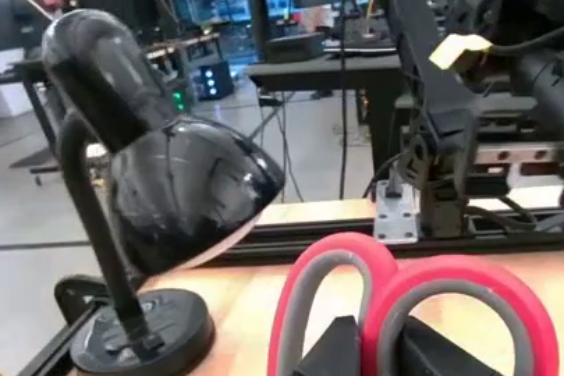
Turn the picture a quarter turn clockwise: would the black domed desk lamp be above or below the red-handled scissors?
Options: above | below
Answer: above
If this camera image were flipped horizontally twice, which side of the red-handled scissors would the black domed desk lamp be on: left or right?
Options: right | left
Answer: left
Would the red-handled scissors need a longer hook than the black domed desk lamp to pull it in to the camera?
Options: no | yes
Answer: no
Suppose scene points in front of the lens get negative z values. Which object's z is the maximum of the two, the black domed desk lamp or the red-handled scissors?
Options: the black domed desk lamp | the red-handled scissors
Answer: the red-handled scissors
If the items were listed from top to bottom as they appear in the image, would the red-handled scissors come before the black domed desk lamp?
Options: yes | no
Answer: no
